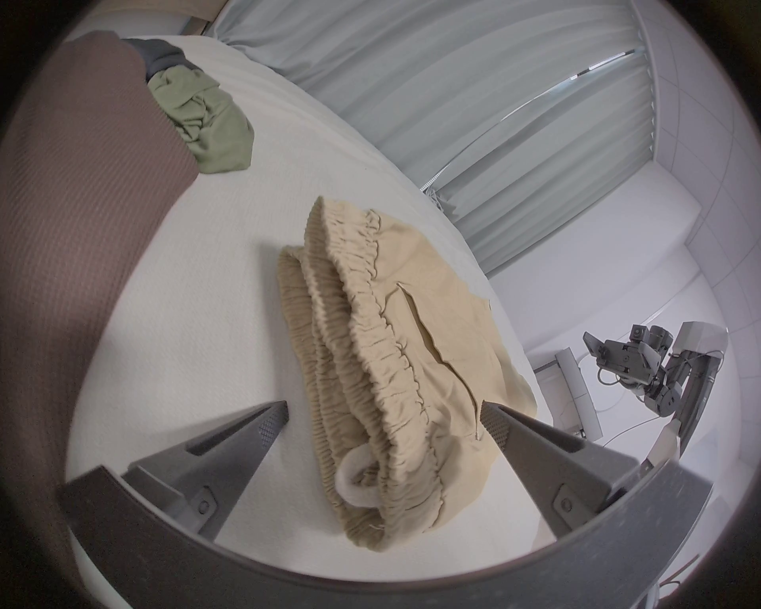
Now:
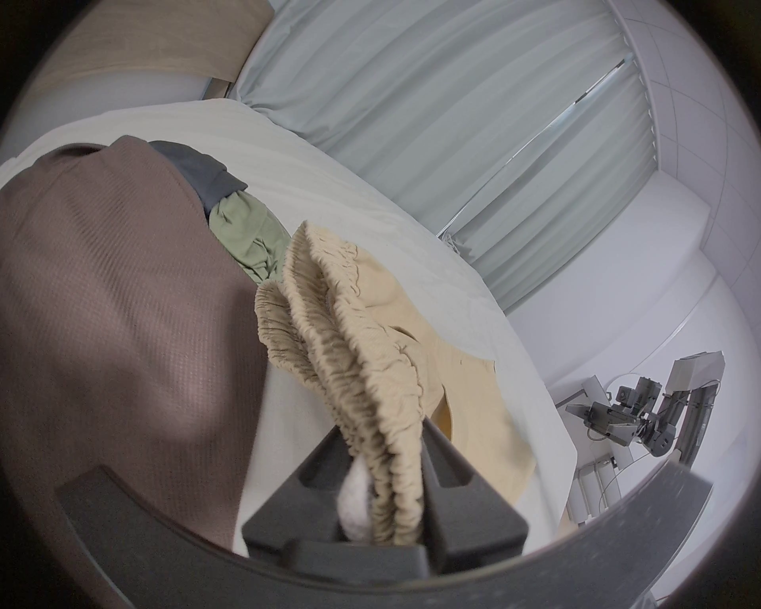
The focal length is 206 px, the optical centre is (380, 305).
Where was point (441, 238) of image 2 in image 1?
[425, 193]
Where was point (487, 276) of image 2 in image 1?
[470, 238]
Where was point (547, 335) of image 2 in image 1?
[525, 303]
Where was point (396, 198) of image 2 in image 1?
[379, 144]
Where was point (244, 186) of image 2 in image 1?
[200, 70]
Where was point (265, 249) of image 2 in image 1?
[204, 107]
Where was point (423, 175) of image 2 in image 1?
[411, 122]
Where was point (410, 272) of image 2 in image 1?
[391, 200]
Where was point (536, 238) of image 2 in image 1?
[523, 204]
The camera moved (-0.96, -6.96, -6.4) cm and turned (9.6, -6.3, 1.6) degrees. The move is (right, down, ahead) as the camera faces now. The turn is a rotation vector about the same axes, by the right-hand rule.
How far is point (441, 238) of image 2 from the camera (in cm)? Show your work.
Match in image 1: (425, 193)
Lens distortion: too large to triangulate
Estimated depth ≈ 136.8 cm
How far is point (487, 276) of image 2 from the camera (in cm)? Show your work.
Match in image 1: (470, 238)
Lens distortion: too large to triangulate
Estimated depth ≈ 167.8 cm
